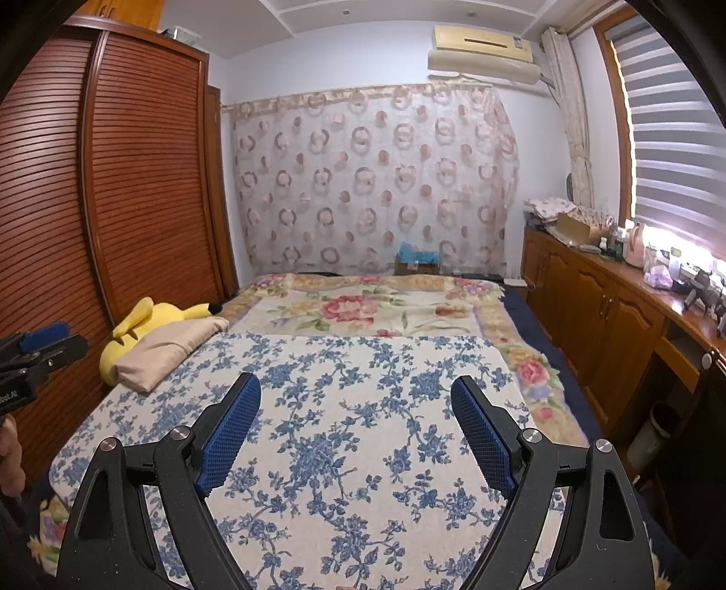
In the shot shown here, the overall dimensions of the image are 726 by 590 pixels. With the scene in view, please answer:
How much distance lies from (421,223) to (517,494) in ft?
7.035

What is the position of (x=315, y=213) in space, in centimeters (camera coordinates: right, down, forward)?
(-32.0, -69.1, 212.6)

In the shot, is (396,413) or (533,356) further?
(533,356)

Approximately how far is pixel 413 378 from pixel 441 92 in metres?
2.125

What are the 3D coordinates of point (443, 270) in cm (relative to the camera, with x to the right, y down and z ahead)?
(66.9, -23.2, 205.0)

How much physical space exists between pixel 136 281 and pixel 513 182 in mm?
2401

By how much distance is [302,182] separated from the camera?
203.8 centimetres

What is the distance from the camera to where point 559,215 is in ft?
4.597

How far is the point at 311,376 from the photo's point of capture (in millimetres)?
415

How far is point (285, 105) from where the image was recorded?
178.6 cm

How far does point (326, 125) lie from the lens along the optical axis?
6.002 ft

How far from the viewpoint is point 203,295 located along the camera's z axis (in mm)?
1272

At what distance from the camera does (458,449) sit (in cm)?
27.4

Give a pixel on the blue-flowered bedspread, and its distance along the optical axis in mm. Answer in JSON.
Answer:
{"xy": [363, 409], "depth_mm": 348}

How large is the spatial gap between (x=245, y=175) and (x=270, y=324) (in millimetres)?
1582

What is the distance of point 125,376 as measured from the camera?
14.50 inches

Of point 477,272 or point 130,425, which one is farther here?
point 477,272
